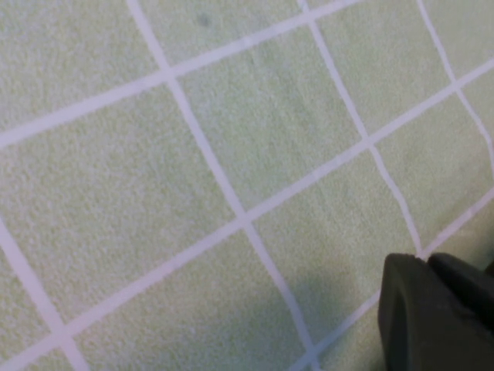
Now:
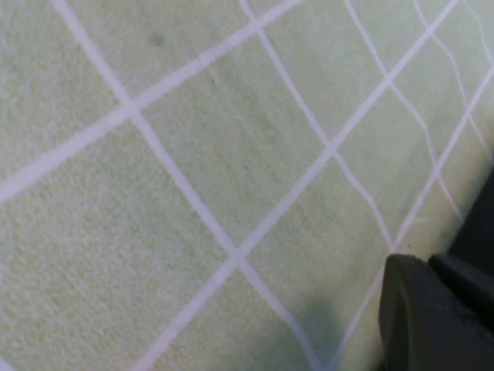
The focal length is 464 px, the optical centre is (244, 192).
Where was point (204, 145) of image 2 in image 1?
[231, 116]
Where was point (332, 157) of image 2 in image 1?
[367, 150]
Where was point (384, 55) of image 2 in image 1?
[455, 61]
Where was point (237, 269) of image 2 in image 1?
[241, 230]
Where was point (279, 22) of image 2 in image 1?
[335, 15]
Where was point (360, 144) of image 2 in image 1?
[403, 144]
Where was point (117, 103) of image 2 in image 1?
[156, 68]
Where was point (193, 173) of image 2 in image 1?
[215, 138]
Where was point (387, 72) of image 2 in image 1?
[456, 78]
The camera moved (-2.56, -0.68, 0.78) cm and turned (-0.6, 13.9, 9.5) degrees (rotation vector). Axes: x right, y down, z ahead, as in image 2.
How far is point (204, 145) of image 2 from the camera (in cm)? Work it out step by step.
Match in image 1: (231, 116)
Lens distortion: small
Without the rotation = (231, 116) rotated by (0.6, -13.9, -9.5) degrees = (102, 121)
Parallax in x = 102 − 204 = -102 px
Pixels from centre = 102 − 244 = -142 px
Depth = (focal length × move right − pixels from centre × move ahead) ÷ parallax = (464 × (-2.56) − (-142) × 0.78) ÷ (-102) = (-1187.84 − (-110.76)) ÷ (-102) = -1077.08 ÷ (-102) = 10.6 cm
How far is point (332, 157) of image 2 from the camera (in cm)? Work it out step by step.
Match in image 1: (367, 150)
Lens distortion: small
Without the rotation = (367, 150) rotated by (0.6, -13.9, -9.5) degrees = (244, 137)
Parallax in x = 244 − 332 = -88 px
Pixels from centre = 244 − 244 = 0 px
Depth = (focal length × move right − pixels from centre × move ahead) ÷ parallax = (464 × (-2.56) − 0 × 0.78) ÷ (-88) = (-1187.84 − 0) ÷ (-88) = -1187.84 ÷ (-88) = 13.5 cm
